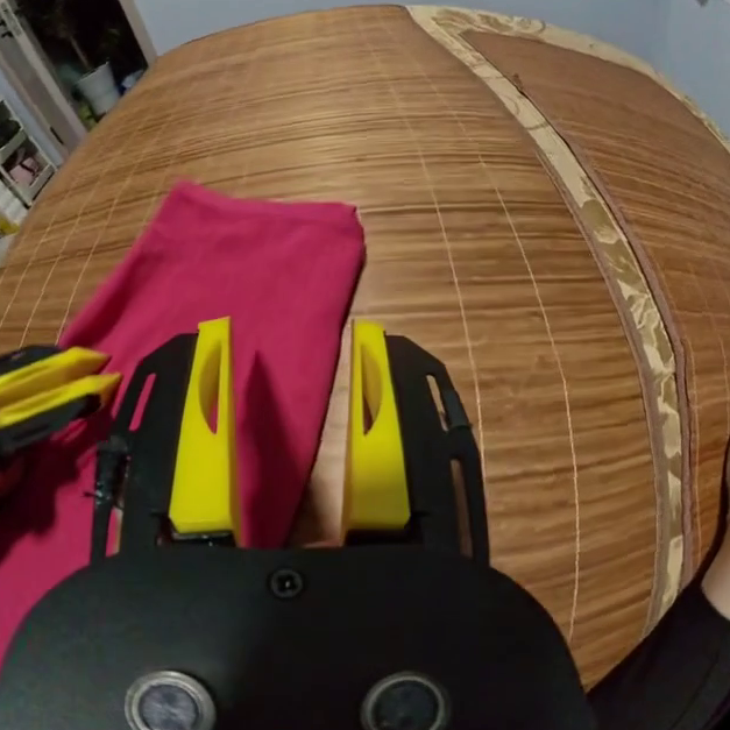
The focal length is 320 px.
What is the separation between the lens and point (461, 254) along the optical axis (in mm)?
297

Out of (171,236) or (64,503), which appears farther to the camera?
(171,236)

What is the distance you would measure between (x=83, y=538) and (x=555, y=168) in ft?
2.17

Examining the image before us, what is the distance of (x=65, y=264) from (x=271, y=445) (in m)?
0.42

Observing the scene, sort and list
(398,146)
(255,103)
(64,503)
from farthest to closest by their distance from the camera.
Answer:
1. (255,103)
2. (398,146)
3. (64,503)

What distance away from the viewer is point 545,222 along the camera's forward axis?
310mm

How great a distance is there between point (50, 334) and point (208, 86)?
2.185 ft

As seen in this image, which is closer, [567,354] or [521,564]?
[521,564]

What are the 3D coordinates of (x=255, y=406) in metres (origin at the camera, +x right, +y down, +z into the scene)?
(-0.084, 0.033, 0.242)

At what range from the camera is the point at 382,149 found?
0.36 meters

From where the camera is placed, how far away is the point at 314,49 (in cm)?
56.5

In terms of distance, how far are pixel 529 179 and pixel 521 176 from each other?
0.01 meters

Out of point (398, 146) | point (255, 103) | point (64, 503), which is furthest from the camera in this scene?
point (255, 103)

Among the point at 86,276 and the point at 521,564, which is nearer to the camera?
the point at 521,564

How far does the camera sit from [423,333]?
10.59 inches

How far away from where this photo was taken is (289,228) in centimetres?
29.9

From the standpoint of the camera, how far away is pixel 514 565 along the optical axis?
20.2cm

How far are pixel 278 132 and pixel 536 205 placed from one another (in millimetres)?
370

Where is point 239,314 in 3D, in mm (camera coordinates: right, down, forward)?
(-111, -44, 270)

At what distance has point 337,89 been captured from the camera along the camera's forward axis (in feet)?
1.47

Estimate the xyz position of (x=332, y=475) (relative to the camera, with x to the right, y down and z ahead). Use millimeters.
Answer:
(-21, 80, 229)

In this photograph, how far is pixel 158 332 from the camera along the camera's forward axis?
0.859 ft

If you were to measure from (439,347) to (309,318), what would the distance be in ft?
0.36
